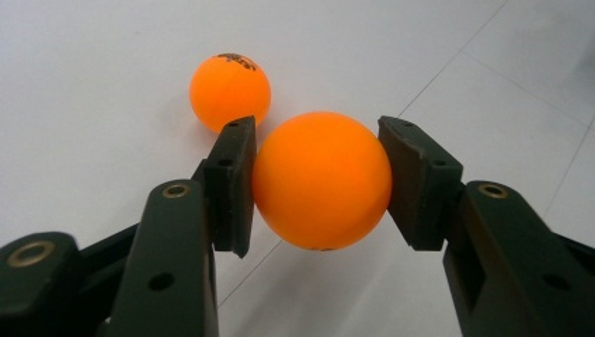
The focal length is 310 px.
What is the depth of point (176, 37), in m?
0.197
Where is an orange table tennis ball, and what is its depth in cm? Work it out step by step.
Position in the image: (230, 87)
Endpoints: (191, 99), (268, 83)
Apparent span = √((268 - 191)² + (99 - 83)²) = 79 px
Real span ≈ 3.7 cm
Depth = focal length × real span / apparent span = 310 × 3.7 / 79 = 14.5 cm
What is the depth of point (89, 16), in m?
0.201
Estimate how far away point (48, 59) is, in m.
0.181
